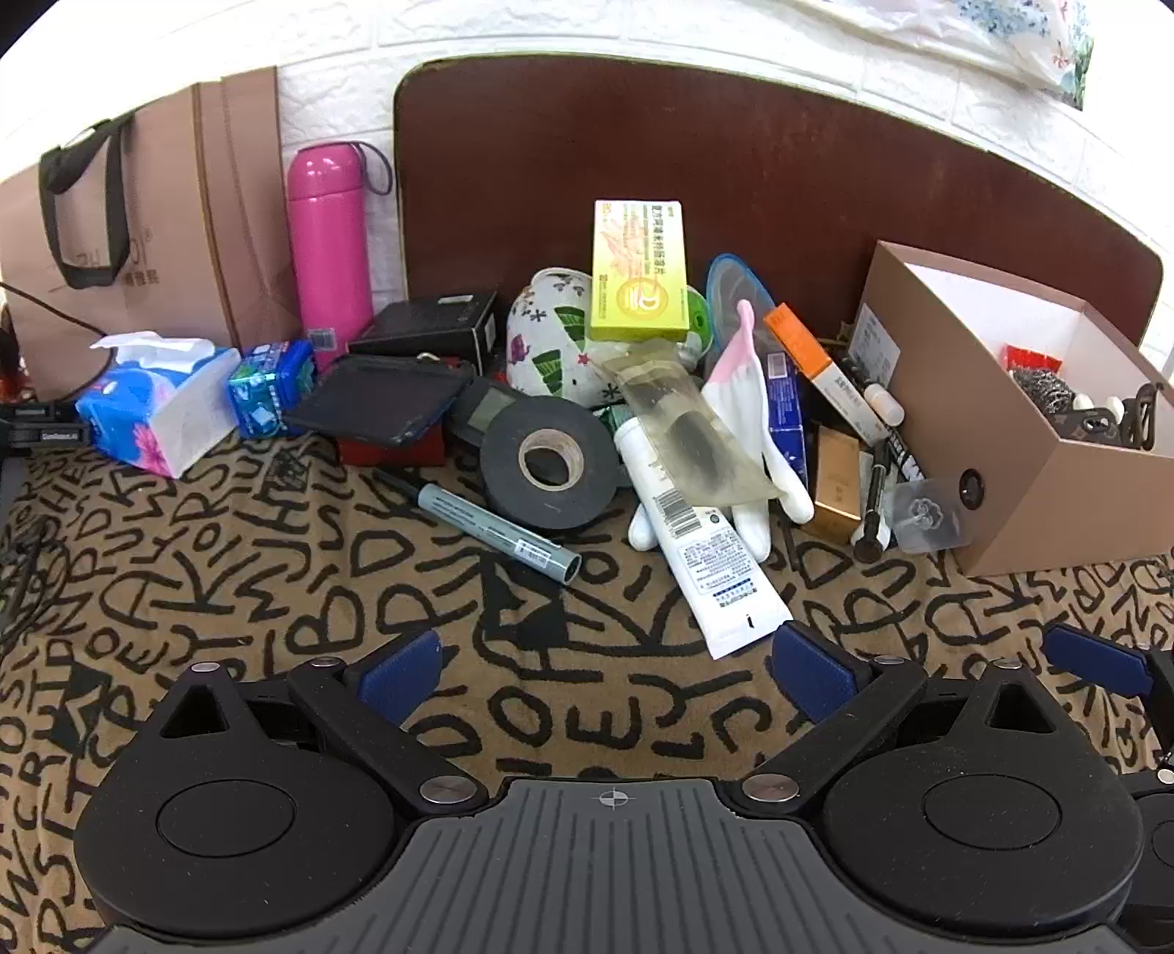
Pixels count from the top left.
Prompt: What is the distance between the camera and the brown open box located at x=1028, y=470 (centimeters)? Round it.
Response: approximately 23 cm

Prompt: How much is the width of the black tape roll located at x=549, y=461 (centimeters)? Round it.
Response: approximately 8 cm

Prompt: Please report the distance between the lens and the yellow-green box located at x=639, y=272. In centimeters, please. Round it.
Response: approximately 36 cm

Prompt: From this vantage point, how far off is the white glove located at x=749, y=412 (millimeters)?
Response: approximately 294 mm

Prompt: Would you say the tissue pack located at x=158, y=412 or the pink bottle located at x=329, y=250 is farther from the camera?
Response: the pink bottle

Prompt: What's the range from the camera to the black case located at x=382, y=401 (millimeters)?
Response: approximately 290 mm

